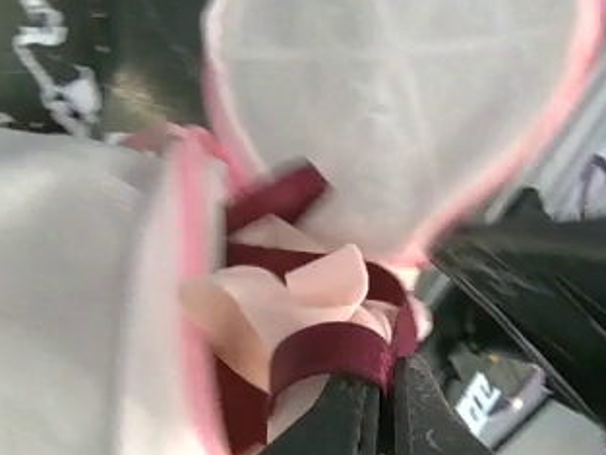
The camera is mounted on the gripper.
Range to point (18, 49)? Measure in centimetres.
Approx. 32 centimetres.
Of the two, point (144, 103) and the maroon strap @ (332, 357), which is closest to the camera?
The maroon strap @ (332, 357).
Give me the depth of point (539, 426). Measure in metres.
Approx. 0.62 metres.
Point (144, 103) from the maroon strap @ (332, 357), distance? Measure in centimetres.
Approx. 25 centimetres.
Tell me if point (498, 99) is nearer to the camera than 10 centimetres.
No.
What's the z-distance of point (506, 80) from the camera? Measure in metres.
Approx. 0.23 metres.
